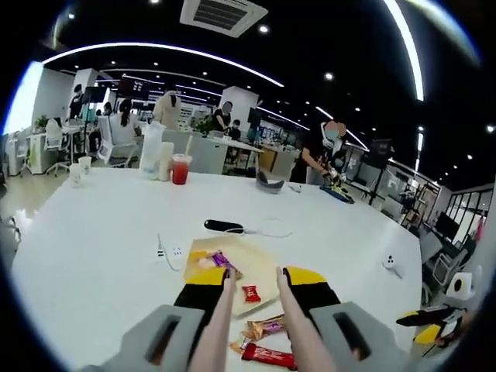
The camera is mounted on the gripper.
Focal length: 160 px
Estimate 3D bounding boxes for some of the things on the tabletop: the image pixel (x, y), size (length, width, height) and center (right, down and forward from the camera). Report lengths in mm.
1. red candy bar: [251, 295]; [35, 26, 21]; [3, 213, 266] mm

